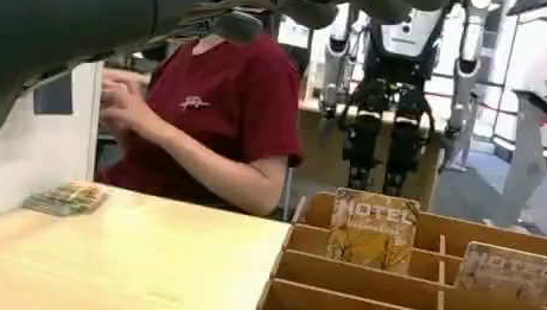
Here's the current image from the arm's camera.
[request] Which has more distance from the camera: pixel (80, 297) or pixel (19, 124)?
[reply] pixel (19, 124)
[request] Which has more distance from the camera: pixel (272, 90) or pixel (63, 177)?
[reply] pixel (272, 90)
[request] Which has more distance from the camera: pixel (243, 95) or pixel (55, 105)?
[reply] pixel (243, 95)
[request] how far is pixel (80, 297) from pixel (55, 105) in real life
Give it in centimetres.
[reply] 24 centimeters
